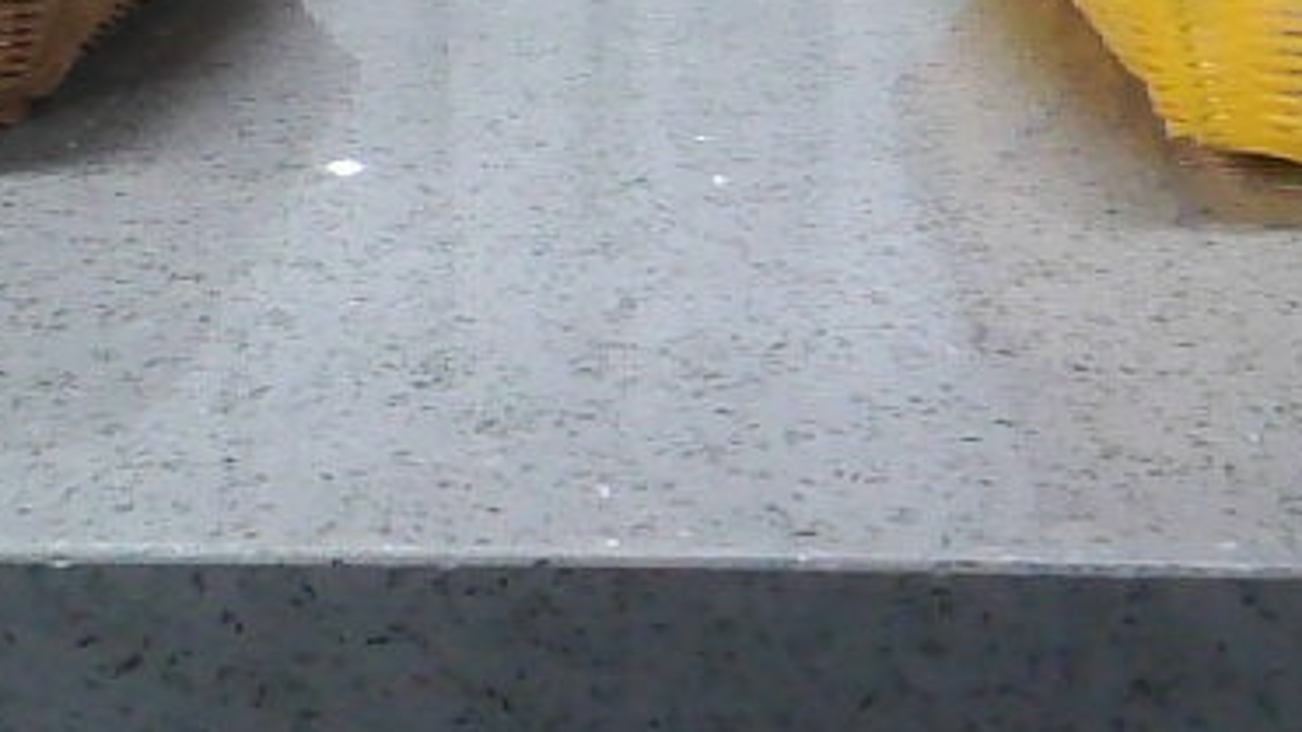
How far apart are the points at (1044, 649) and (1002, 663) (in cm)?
0.7
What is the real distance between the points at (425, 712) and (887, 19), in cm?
65.1
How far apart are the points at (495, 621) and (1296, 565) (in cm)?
11.7
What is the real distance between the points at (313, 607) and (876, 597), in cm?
8.3
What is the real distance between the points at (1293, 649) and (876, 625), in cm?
6.2
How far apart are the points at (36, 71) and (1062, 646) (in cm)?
27.9
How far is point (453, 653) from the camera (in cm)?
25.7
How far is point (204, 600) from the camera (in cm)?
25.3
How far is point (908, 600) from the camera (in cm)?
25.1
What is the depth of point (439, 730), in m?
0.262
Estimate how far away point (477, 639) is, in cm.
25.6
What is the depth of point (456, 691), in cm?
25.9
